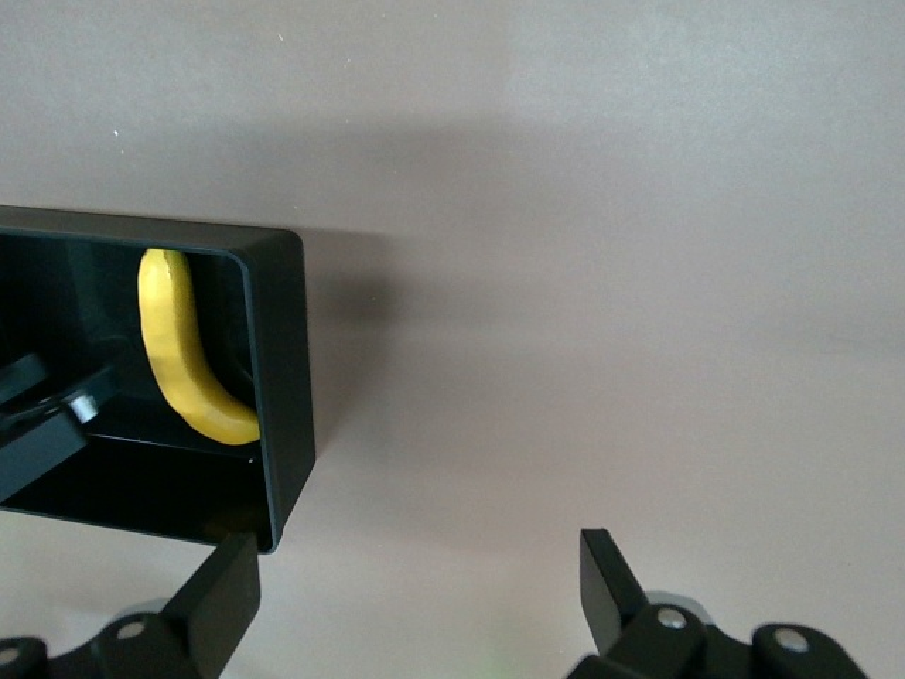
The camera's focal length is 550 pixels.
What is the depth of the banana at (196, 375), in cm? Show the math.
Real span ~ 16.7 cm
Edges: (143, 256), (226, 443)
Span in pixels = sqrt((226 - 143)**2 + (443 - 256)**2) = 205 px
Distance = focal length * real span / span in pixels = 550 * 16.7 / 205 = 44.8 cm
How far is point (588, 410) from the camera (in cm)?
44.0
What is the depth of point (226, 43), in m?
0.378
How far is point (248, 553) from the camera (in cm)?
14.3
